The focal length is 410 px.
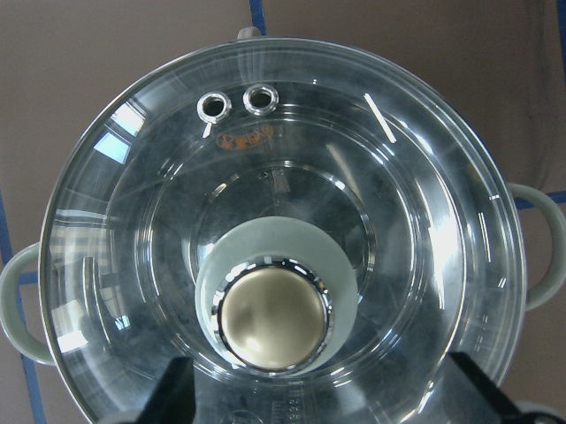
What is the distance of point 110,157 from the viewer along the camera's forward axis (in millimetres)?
208

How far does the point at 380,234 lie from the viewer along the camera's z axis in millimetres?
259

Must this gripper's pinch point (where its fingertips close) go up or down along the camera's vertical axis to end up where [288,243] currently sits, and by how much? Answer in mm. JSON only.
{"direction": "up", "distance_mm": 47}

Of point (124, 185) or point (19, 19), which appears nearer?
point (124, 185)

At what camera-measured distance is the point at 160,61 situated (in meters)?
0.33

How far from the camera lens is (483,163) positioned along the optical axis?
0.19 metres

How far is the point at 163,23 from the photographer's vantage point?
0.33 metres

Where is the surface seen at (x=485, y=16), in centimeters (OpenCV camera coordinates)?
(15.7, -15.3, 32.3)

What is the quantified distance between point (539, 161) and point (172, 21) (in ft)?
1.04

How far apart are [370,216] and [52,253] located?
0.589 feet

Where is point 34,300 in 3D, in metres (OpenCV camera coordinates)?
(-0.217, 0.078, 0.348)

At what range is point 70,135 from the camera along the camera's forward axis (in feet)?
1.10

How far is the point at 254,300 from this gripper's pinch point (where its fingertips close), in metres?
0.04

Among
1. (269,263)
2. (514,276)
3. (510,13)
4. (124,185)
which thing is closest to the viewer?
(269,263)

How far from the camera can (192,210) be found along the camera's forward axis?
0.848 feet

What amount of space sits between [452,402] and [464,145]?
11.5cm

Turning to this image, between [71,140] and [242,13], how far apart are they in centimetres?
17.4

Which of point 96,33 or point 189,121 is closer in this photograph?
point 189,121

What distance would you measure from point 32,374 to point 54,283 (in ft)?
0.68

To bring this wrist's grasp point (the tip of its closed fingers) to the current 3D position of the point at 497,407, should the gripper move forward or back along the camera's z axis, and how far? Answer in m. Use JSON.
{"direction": "back", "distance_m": 0.049}

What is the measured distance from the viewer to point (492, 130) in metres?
0.33

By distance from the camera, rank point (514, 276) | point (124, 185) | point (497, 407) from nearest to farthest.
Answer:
point (497, 407) < point (514, 276) < point (124, 185)

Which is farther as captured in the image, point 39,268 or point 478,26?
point 478,26

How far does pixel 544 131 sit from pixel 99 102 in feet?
1.19

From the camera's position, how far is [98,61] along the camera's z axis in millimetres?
331

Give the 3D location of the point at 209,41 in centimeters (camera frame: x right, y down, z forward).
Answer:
(-6.4, -13.5, 32.8)

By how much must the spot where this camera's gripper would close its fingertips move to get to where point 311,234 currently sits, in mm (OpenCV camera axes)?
(-1, -50, 9)
